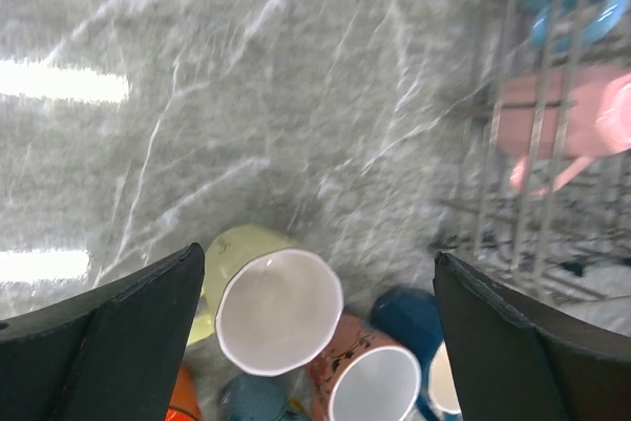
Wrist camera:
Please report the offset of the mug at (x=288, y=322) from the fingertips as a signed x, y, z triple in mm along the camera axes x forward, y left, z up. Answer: (137, 26, -61)
